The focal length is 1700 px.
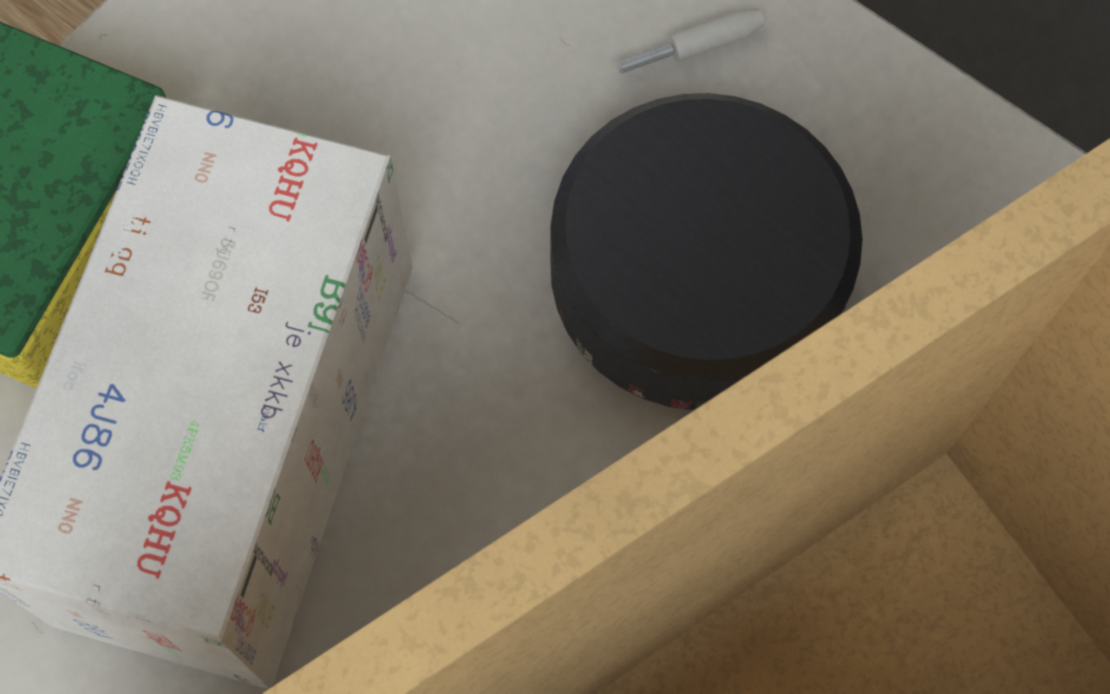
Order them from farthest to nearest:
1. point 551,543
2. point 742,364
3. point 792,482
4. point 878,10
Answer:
point 878,10 → point 742,364 → point 792,482 → point 551,543

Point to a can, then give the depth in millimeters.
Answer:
(700, 245), 458 millimeters

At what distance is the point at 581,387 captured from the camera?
0.482 meters

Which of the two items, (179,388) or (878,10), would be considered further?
(878,10)

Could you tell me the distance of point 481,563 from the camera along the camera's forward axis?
0.292 meters

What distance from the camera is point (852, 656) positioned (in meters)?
0.453

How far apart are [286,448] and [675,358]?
0.109m

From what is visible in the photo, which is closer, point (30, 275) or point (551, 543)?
point (551, 543)

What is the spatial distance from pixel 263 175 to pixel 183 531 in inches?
3.58

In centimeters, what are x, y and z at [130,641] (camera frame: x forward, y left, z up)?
(43.7, 10.9, -7.5)

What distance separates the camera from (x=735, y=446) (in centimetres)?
29.9

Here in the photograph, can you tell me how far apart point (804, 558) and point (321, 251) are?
15.6cm

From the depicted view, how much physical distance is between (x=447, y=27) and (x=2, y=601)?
0.212 meters

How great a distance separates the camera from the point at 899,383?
32.3 centimetres

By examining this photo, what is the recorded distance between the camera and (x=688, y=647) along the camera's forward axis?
0.454m

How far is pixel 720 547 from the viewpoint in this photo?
0.362 m

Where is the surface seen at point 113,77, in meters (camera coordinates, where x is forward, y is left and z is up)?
(0.477, 0.124, 0.075)

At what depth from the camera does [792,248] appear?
45.8 cm
